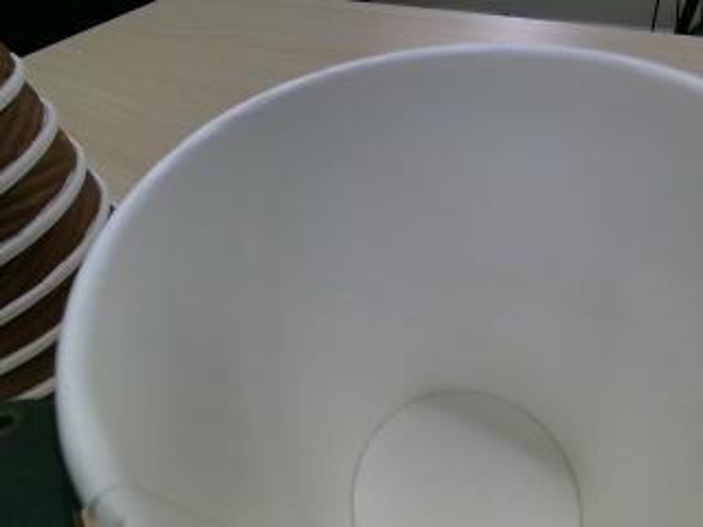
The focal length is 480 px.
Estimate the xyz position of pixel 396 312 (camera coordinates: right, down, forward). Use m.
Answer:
(0.013, 0.014, 0.140)

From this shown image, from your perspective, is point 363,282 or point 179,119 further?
point 179,119

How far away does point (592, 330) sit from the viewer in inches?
4.44

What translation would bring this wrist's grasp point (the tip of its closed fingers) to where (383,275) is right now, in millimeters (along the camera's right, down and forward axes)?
(-10, -3, 19)

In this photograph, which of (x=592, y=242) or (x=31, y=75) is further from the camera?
(x=31, y=75)

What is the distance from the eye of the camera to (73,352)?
66 millimetres

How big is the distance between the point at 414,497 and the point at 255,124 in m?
0.10

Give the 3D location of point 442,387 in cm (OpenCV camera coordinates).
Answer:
(3.1, 4.1, 15.7)

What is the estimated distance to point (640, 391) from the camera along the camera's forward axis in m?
0.10

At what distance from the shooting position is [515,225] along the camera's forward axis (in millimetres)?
116

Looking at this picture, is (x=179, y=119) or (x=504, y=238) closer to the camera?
(x=504, y=238)

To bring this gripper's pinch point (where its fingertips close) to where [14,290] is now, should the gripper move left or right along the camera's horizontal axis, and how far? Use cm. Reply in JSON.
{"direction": "left", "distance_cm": 10.7}

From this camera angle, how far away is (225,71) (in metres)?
0.38

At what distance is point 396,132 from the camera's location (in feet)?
0.34

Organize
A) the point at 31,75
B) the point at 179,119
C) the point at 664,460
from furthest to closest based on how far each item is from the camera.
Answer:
the point at 31,75 → the point at 179,119 → the point at 664,460

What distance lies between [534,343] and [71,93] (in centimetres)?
41.5

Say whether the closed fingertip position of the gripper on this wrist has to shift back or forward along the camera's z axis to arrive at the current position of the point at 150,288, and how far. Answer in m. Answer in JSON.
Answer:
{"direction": "back", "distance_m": 0.032}

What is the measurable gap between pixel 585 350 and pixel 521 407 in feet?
0.12

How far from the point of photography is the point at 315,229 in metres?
0.11

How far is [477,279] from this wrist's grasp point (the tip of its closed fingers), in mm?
26

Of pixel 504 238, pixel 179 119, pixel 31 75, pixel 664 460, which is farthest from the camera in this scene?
pixel 31 75

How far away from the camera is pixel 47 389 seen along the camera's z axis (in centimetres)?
14.5

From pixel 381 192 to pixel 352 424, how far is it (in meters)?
0.07

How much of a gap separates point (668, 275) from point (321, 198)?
2.88 inches

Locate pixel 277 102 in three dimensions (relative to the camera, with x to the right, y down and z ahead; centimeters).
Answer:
(-1.4, -3.1, 9.4)

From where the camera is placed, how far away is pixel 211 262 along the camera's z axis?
91mm
